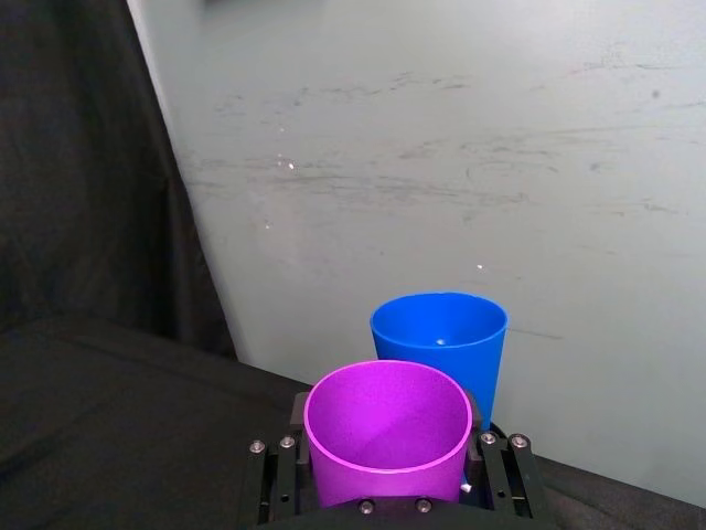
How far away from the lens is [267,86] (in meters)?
0.69

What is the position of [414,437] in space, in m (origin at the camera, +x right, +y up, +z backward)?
(0.023, -0.064, -0.162)

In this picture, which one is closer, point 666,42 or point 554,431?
point 666,42

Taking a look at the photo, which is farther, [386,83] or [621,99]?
[386,83]

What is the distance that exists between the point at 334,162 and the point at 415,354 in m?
0.54

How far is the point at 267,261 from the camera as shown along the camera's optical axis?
855 mm

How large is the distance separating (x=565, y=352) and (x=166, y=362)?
51.7cm

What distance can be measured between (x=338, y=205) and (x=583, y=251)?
1.186 feet

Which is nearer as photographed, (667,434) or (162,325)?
(667,434)

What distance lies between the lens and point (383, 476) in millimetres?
112

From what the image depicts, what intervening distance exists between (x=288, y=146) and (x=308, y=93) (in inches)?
3.77

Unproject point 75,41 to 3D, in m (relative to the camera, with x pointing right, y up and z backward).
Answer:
(-0.435, 0.352, -0.676)

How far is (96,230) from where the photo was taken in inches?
29.02

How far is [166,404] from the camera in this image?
0.46 meters

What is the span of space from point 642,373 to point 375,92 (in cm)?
49.8

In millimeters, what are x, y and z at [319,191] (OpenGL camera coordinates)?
(-54, 121, -715)

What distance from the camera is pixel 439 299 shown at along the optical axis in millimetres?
231

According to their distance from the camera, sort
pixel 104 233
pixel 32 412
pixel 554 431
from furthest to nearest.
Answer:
pixel 104 233 > pixel 554 431 > pixel 32 412

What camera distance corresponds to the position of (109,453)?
396 mm

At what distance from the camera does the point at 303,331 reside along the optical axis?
0.87 meters

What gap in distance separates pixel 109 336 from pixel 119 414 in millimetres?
208

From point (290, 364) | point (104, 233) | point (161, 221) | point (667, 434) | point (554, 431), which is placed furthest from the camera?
point (290, 364)

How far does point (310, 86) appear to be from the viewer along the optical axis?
0.65 meters
